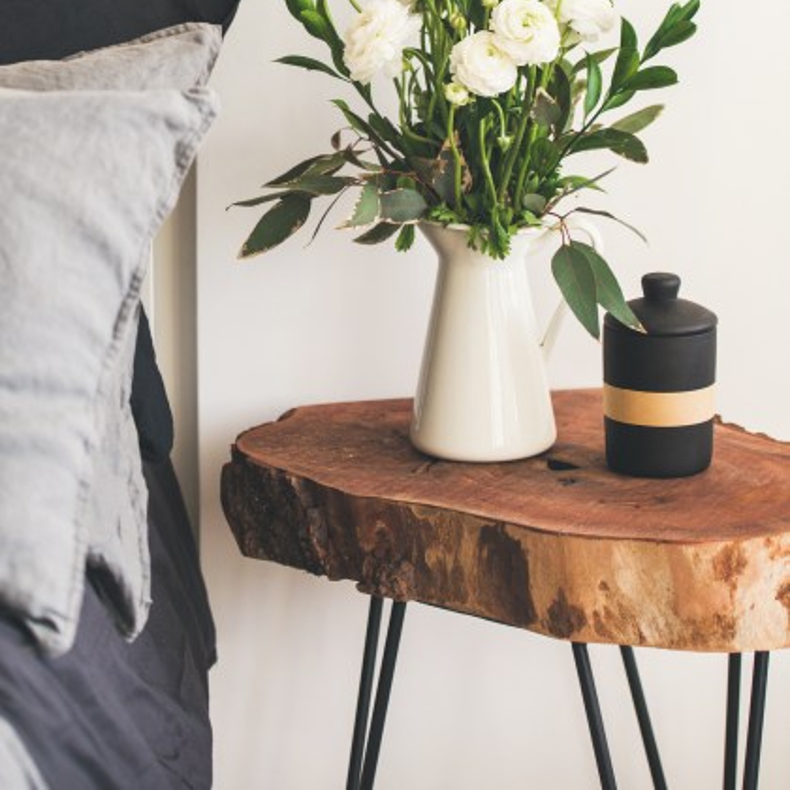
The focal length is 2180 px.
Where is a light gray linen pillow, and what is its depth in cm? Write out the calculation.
Pixel: (115, 437)
Endpoints: (115, 47), (126, 634)
Size in the image = √((126 − 115)² + (634 − 47)²) = 587 px
Actual size ≈ 48.0 cm
Distance from the camera = focal length × actual size / size in the image = 2180 × 48.0 / 587 = 178.3 cm
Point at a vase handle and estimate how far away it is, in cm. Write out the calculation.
Pixel: (563, 303)
Endpoints: (546, 358), (587, 224)
Size in the image = √((587 − 546)² + (358 − 224)²) = 140 px
Actual size ≈ 13.0 cm
Distance from the camera = focal length × actual size / size in the image = 2180 × 13.0 / 140 = 202.4 cm
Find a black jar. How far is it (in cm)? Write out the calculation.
Pixel: (659, 384)
Endpoints: (655, 478), (664, 273)
Size in the image = √((664 − 655)² + (478 − 273)²) = 205 px
Actual size ≈ 18.2 cm
Distance from the camera = focal length × actual size / size in the image = 2180 × 18.2 / 205 = 193.5 cm
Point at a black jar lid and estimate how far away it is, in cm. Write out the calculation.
Pixel: (666, 309)
Endpoints: (606, 313), (717, 318)
Size in the image = √((717 − 606)² + (318 − 313)²) = 111 px
Actual size ≈ 9.9 cm
Distance from the camera = focal length × actual size / size in the image = 2180 × 9.9 / 111 = 194.4 cm
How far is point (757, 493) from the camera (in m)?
1.905
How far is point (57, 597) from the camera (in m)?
1.543
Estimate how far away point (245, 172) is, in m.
2.232
